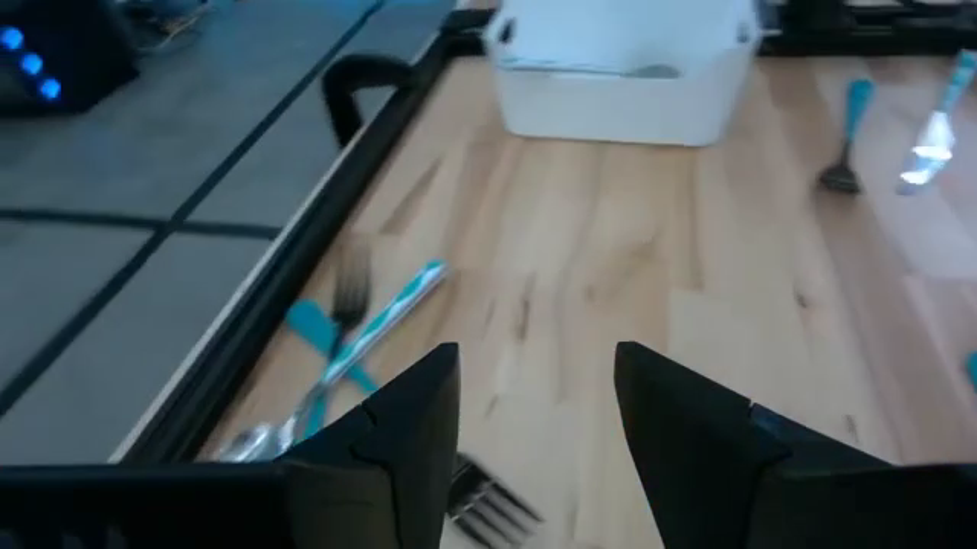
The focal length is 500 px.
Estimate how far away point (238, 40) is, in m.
3.15
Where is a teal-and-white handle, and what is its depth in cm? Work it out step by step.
Pixel: (432, 273)
Edges: (322, 383), (443, 263)
Apparent size = √((443 - 322)² + (383 - 263)²) = 170 px
Real size ≈ 9.9 cm
Depth = focal length × real size / apparent size = 500 × 9.9 / 170 = 29.1 cm
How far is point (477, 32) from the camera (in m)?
0.54
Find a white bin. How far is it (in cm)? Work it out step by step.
Pixel: (571, 98)
Edges: (495, 74), (749, 72)
Apparent size = √((749 - 495)² + (74 - 72)²) = 254 px
Real size ≈ 18.6 cm
Depth = focal length × real size / apparent size = 500 × 18.6 / 254 = 36.6 cm
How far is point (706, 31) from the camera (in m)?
0.42
